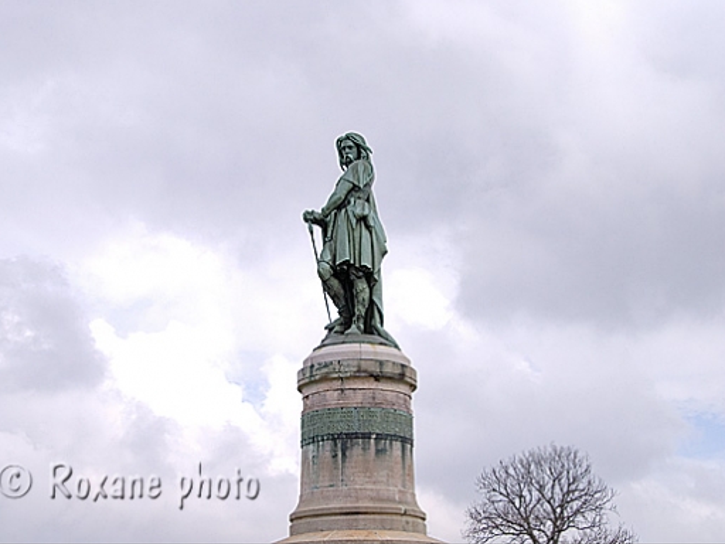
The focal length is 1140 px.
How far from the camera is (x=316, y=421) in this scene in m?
20.1

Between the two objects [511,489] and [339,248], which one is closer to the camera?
[339,248]

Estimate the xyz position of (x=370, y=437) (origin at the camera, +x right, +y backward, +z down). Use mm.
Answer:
(134, -19704, 2855)

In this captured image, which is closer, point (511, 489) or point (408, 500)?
point (408, 500)

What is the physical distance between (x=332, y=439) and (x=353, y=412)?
59 cm

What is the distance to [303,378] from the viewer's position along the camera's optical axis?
20.6 metres

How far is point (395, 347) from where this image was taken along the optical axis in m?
21.0

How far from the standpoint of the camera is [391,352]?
2058cm

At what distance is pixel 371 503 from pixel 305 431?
196 cm

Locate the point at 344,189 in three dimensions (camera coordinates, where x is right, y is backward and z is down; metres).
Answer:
(-0.34, -21.68, -1.58)

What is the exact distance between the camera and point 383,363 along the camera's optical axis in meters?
20.2

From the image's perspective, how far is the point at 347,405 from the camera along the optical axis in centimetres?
1993

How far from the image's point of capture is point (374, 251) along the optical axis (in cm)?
2155

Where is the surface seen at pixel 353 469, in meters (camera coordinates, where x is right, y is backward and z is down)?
(-0.16, -19.51, 3.39)

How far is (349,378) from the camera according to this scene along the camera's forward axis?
2007 cm

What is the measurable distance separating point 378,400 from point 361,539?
2.58 meters

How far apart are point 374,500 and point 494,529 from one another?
19610 millimetres

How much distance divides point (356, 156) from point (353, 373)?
4547mm

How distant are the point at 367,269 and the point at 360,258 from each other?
258 mm

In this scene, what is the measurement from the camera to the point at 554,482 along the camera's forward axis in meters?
38.4

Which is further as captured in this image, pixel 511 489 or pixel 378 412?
pixel 511 489
